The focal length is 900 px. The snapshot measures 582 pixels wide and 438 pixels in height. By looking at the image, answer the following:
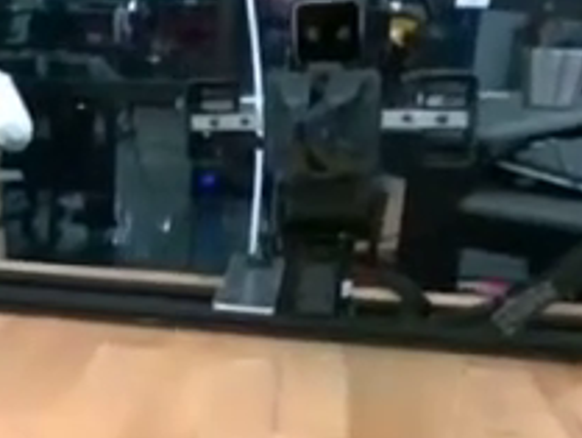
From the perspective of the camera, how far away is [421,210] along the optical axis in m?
1.102

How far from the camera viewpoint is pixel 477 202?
1106 millimetres

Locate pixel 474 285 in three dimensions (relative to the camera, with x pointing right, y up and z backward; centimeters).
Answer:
(20.7, -8.2, -112.5)

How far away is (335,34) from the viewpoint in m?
0.608

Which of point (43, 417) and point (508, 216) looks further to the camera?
point (508, 216)

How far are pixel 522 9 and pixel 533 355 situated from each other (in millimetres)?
597

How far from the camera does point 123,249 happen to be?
355.7 cm

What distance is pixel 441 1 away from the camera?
1.102 metres

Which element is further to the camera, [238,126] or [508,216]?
[508,216]

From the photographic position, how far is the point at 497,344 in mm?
772

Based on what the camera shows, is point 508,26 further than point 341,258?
Yes

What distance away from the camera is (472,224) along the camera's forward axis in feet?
3.606

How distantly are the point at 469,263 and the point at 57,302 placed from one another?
1.792ft

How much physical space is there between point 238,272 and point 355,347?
0.448 ft

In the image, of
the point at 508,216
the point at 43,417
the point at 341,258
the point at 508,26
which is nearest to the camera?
the point at 43,417

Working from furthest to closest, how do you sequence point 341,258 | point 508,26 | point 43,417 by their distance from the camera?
point 508,26 > point 341,258 > point 43,417

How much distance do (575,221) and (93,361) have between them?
0.578 metres

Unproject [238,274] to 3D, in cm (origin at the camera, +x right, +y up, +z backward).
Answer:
(-5.1, -5.1, -83.0)

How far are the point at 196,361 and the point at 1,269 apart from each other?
256 mm

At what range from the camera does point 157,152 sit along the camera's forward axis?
351.3cm

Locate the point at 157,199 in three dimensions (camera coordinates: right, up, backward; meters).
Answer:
(-0.531, 0.077, -3.537)

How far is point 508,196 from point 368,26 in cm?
55.9

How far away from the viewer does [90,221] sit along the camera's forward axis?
3528 millimetres
